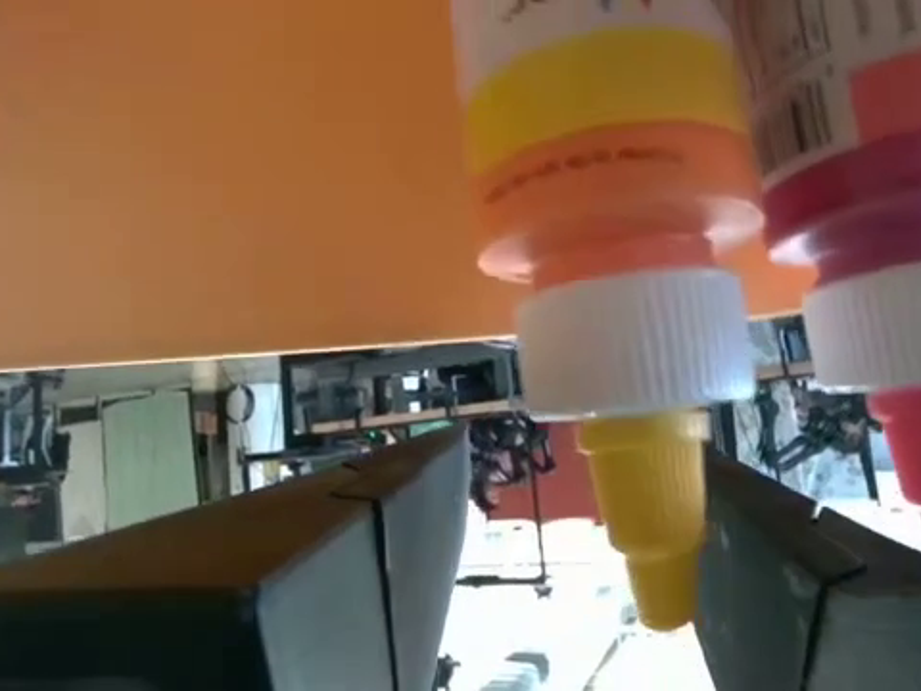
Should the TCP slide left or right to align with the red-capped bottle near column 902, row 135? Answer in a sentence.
With the gripper as reference, the red-capped bottle near column 902, row 135 sits to the right.

